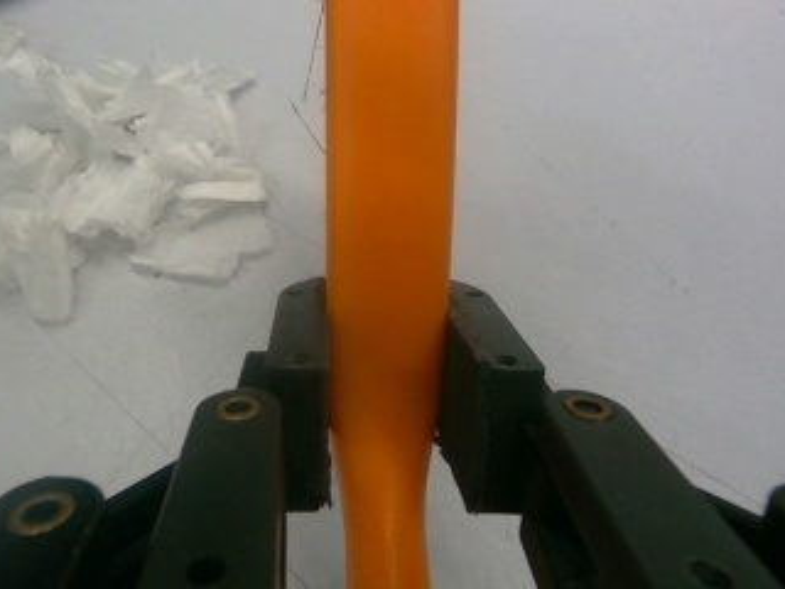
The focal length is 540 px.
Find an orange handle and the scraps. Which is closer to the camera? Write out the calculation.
Orange handle: at (391, 246), depth ≈ 8.6 cm
Scraps: at (114, 204), depth ≈ 23.1 cm
Depths: 8.6 < 23.1
Answer: orange handle
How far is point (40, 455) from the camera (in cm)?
17.8
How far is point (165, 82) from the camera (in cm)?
27.9
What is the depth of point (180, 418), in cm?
17.8
